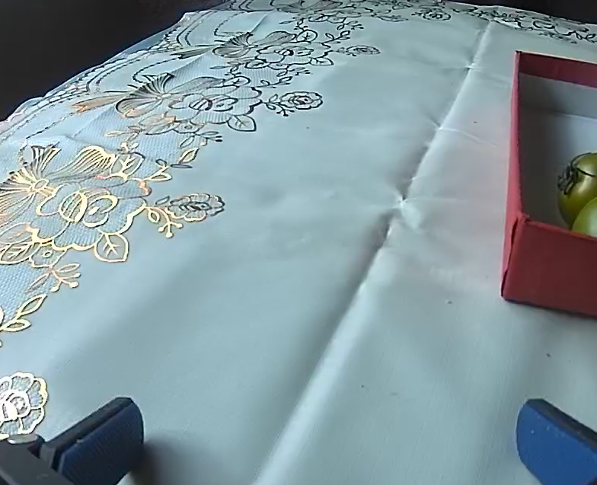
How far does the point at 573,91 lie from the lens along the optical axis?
0.30m

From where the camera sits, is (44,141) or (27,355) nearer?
(27,355)

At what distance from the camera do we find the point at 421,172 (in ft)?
0.87

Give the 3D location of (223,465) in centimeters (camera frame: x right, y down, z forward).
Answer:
(-2.1, 6.0, 14.4)

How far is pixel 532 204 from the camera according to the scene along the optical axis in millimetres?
235

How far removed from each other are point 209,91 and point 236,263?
0.18m

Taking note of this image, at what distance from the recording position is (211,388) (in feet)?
0.55

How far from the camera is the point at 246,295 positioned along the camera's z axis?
7.90 inches

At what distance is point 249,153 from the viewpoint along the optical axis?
28.7cm

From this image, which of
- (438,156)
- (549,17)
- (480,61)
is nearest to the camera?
(438,156)

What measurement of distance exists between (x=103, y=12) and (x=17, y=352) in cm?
66.6

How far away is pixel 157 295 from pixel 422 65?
27.7 centimetres

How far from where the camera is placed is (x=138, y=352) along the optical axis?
0.590 feet

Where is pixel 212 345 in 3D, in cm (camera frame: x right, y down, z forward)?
(-2.8, 3.3, 18.2)

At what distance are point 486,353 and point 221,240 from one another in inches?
4.43

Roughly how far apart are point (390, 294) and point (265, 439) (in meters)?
0.07

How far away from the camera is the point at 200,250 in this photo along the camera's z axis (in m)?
0.22

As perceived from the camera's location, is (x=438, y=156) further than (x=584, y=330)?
Yes

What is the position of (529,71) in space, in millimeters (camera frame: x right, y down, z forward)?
(136, -104, 309)

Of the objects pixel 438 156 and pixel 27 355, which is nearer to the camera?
pixel 27 355

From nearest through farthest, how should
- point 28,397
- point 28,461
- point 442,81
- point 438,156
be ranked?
point 28,461 → point 28,397 → point 438,156 → point 442,81

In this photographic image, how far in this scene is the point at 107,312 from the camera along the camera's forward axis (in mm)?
196

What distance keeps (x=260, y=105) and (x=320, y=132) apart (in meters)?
0.05
